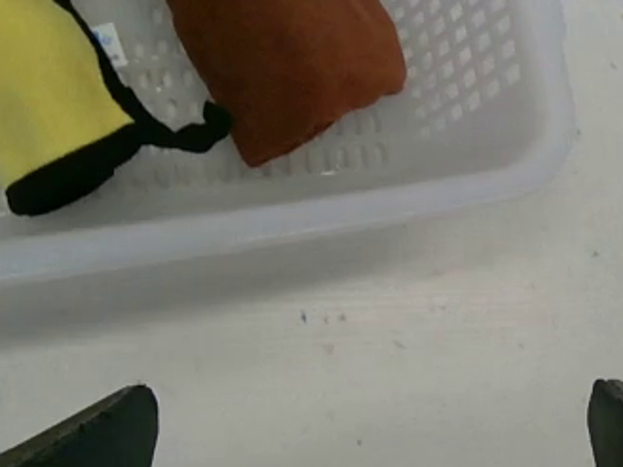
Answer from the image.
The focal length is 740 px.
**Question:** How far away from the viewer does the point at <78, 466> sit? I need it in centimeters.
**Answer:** Around 11.6 cm

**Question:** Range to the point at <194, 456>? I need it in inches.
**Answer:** Around 12.9 in

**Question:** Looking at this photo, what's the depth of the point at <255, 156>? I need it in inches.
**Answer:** Around 12.8 in

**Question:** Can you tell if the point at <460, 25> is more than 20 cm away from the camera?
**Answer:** Yes

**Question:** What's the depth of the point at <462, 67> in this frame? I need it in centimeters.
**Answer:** Around 32.4 cm

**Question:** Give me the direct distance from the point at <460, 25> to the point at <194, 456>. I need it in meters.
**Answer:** Around 0.222 m

